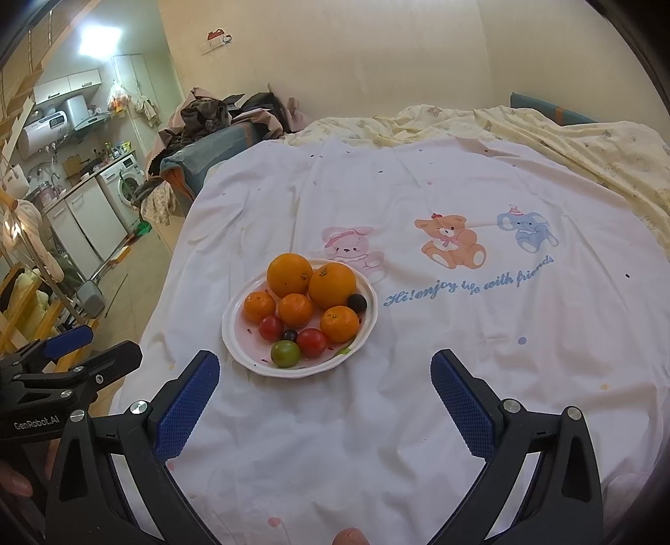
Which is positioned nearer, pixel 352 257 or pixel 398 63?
pixel 352 257

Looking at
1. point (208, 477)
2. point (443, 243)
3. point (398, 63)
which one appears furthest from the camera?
point (398, 63)

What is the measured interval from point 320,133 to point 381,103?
2.629 feet

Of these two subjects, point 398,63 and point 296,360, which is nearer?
point 296,360

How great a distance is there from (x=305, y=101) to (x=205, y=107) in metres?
0.806

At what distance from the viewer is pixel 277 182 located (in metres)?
0.649

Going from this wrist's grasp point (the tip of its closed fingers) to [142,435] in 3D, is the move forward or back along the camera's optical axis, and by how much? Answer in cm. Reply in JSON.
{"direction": "back", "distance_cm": 7.9}

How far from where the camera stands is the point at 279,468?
191mm

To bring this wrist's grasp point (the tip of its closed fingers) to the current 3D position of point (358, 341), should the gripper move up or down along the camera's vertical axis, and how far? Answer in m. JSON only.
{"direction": "down", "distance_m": 0.030}

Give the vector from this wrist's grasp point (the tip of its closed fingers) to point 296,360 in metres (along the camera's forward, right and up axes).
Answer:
(0.141, -0.033, -0.052)

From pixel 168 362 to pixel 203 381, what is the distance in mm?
244

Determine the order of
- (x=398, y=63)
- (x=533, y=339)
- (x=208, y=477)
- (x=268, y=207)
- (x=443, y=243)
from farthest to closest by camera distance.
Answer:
(x=398, y=63), (x=268, y=207), (x=443, y=243), (x=533, y=339), (x=208, y=477)

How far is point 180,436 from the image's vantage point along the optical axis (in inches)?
2.66

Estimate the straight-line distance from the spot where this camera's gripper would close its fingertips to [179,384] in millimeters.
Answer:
75

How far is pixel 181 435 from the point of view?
6.9 centimetres

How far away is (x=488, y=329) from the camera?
0.254 m

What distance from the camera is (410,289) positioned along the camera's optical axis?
32.4 cm

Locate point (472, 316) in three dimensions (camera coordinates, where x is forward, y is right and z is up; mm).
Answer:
(270, 176, -44)

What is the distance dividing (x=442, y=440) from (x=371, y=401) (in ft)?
0.273

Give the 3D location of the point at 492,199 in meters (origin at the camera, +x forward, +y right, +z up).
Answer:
(0.424, 0.337, 0.160)

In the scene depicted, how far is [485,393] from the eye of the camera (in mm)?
69

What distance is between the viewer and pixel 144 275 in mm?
1488

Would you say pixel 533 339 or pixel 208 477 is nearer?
pixel 208 477

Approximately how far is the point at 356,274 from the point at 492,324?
19.1 centimetres

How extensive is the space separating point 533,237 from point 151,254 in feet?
7.201

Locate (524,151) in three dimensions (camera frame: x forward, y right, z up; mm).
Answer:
(570, 641, 412)

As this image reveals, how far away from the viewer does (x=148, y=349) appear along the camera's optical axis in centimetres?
30.5
